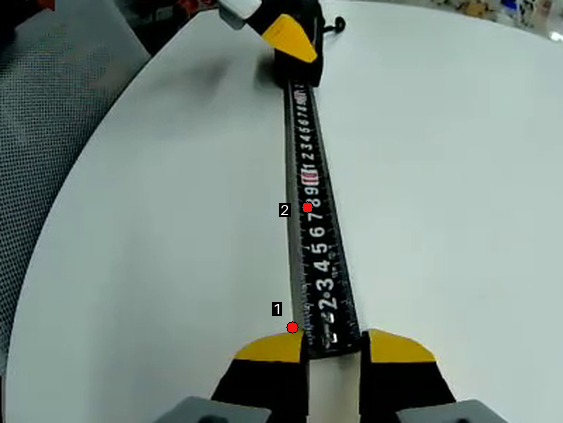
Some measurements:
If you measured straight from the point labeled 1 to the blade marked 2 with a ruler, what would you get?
0.065m
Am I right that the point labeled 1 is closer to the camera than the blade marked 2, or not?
Yep
